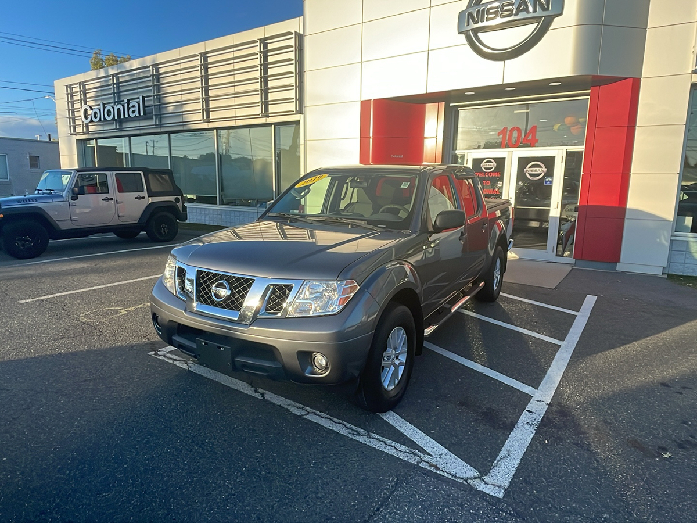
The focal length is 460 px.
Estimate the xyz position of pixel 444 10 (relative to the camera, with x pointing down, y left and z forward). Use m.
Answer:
(-5.16, -1.97, 9.47)

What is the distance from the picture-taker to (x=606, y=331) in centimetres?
542

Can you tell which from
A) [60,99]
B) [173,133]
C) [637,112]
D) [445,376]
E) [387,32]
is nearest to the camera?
[445,376]

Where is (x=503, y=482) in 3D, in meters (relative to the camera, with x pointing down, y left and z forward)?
(1.29, -0.91, 2.68)

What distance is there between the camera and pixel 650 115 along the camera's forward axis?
27.1 ft

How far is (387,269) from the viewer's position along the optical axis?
3285 mm

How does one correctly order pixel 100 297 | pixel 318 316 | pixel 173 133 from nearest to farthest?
pixel 318 316, pixel 100 297, pixel 173 133

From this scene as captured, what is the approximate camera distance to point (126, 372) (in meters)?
4.05

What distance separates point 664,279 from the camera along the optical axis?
8181 millimetres

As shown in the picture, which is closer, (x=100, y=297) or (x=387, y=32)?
(x=100, y=297)

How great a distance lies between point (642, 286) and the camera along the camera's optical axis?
25.2ft

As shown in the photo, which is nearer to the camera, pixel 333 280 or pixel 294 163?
pixel 333 280

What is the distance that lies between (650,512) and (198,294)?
9.83ft

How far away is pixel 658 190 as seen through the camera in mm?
8306

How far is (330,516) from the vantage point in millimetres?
2408

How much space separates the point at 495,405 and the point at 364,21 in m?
9.78

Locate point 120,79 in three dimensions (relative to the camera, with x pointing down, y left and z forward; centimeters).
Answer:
(-682, 853, 1744)

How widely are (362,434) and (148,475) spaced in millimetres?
1335

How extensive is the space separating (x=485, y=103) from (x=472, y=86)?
47.8 inches

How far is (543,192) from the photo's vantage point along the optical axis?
9.87 m

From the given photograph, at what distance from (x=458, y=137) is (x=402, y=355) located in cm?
855

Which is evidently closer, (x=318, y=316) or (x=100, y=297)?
(x=318, y=316)

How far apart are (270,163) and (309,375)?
11988 millimetres
